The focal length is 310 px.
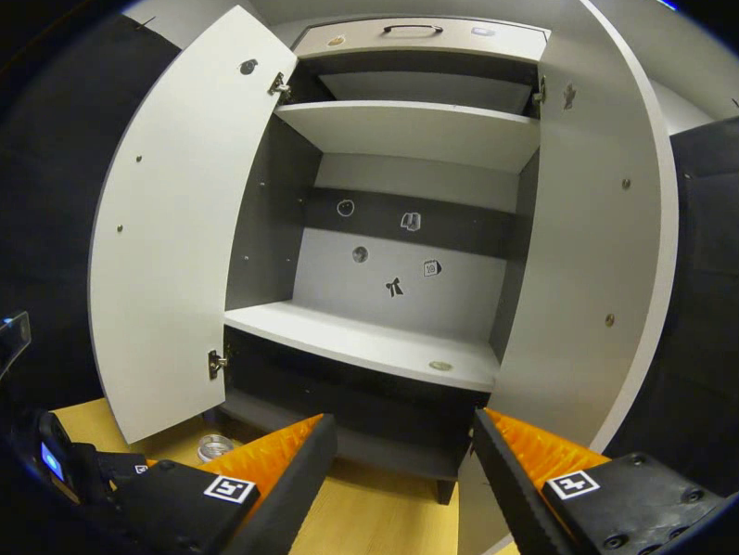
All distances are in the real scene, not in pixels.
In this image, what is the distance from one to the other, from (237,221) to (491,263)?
50.1 centimetres

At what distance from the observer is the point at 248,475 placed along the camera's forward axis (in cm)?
7.9

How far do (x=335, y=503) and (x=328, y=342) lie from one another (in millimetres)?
353

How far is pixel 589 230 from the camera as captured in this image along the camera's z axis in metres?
0.18

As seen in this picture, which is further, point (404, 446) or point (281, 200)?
point (281, 200)

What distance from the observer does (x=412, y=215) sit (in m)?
0.62

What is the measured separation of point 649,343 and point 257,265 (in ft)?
1.92

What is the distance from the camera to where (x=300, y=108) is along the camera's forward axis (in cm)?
44.4

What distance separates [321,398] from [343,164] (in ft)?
2.01

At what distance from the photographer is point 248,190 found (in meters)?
0.47

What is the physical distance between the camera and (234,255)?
47.8 centimetres

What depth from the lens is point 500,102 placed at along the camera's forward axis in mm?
510

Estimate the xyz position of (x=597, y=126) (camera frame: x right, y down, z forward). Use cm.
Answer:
(18.2, -14.4, 15.8)

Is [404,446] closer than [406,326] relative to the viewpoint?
Yes

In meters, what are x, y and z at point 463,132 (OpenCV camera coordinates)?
(0.157, -0.291, 0.443)

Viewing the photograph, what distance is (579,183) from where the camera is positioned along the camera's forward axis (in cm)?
20.2

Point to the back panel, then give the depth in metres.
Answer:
(397, 258), 0.632 metres

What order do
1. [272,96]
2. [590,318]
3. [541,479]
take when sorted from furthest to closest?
[272,96] → [590,318] → [541,479]
